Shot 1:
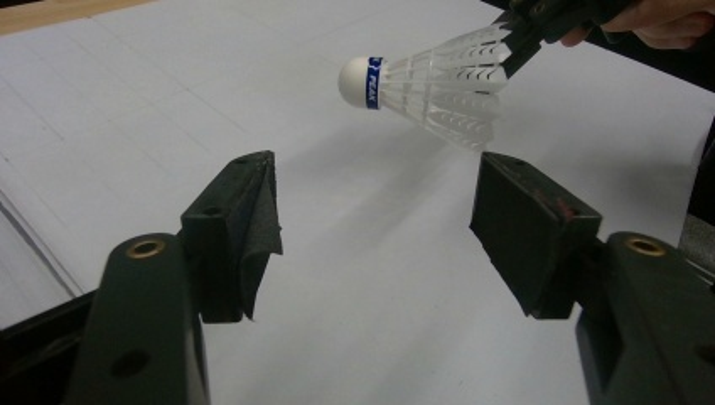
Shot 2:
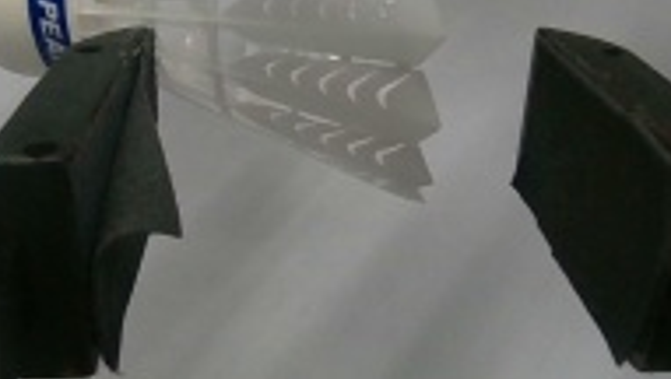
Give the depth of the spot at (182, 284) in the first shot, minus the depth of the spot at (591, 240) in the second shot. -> -32 mm
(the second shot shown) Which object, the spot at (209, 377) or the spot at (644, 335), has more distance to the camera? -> the spot at (209, 377)
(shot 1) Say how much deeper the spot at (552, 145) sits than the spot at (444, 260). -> 84 mm
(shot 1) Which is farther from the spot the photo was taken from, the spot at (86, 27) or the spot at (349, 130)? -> the spot at (86, 27)
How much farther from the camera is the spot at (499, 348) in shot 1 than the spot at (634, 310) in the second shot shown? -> 93 mm
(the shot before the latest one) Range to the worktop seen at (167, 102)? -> 272 mm
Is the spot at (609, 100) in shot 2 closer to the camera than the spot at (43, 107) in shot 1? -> yes
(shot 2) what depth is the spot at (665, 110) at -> 87 mm
